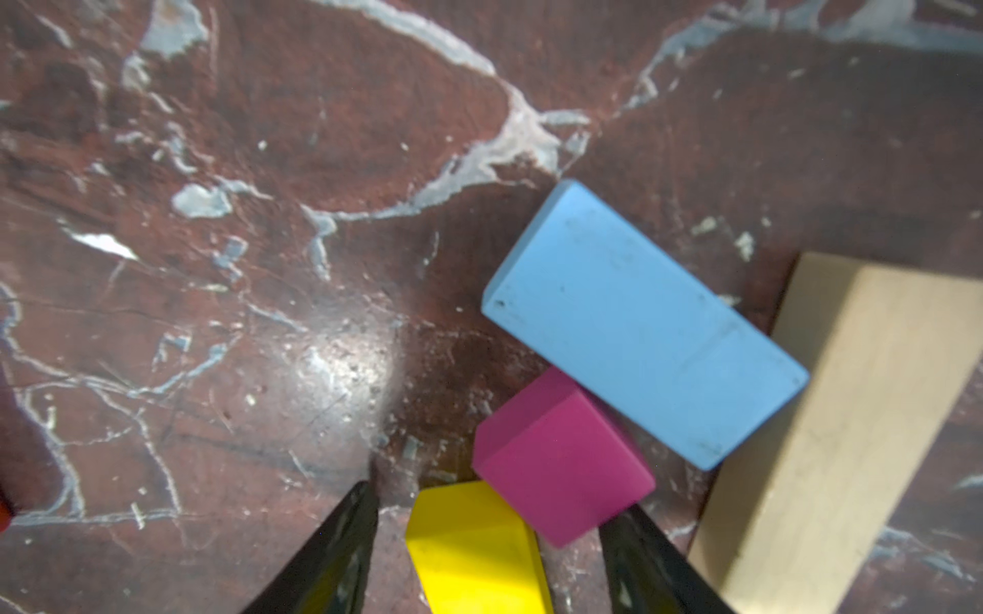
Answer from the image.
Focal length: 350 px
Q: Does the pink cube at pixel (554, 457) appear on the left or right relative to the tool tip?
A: right
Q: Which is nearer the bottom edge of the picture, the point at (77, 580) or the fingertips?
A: the point at (77, 580)
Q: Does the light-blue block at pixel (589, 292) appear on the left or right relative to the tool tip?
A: right
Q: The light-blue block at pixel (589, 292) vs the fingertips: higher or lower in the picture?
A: higher
